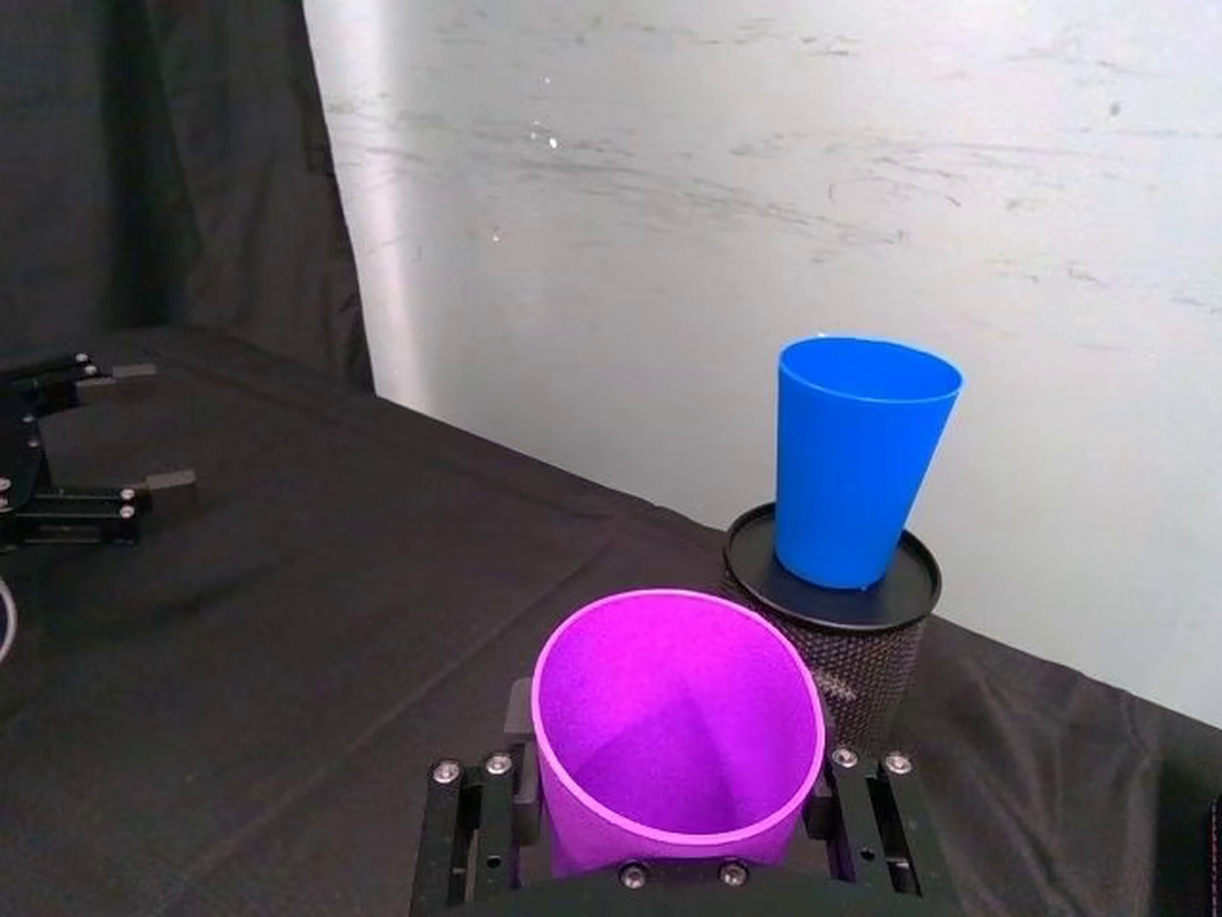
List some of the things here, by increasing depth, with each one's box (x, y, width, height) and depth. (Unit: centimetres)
1. blue cup: [775, 336, 187, 252], 24.3 cm
2. black mesh container: [724, 504, 217, 251], 26.7 cm

